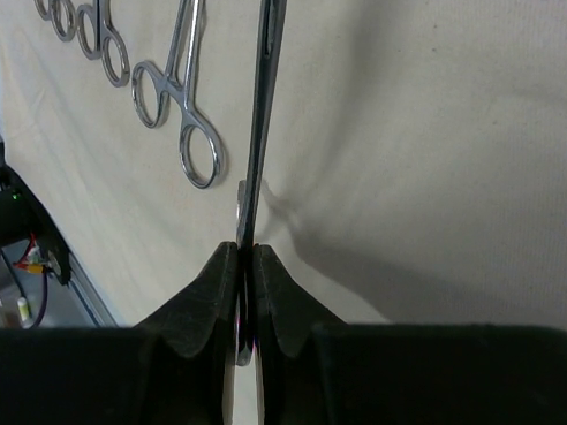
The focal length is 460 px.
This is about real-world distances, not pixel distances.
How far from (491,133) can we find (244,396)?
0.613ft

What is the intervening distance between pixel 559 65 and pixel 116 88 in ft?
0.648

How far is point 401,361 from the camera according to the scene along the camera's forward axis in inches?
1.31

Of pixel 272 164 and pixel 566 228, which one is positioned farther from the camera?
pixel 272 164

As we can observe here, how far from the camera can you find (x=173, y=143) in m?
0.200

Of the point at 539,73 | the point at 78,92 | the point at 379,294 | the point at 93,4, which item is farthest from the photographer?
the point at 78,92

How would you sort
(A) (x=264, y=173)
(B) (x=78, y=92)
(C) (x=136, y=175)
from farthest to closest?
(B) (x=78, y=92)
(C) (x=136, y=175)
(A) (x=264, y=173)

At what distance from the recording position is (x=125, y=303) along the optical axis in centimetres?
33.9

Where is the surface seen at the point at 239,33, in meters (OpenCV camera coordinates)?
(-0.014, -0.058, 0.144)

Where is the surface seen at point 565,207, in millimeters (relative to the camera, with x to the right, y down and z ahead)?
(55, -1, 93)

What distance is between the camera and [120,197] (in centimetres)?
26.9

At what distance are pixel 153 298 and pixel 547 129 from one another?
0.816 ft

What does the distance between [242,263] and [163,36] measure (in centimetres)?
10.3

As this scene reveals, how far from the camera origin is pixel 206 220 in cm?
20.0

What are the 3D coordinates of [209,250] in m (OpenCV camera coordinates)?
(-0.034, 0.017, 0.208)

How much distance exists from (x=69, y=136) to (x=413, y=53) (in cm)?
27.1

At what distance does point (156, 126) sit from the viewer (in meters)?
0.203

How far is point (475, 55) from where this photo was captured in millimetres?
94

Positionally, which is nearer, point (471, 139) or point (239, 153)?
point (471, 139)

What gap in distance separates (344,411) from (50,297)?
648mm

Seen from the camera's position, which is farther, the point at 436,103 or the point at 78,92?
the point at 78,92

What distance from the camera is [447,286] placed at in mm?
120

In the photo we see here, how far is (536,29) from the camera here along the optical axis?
3.33 inches
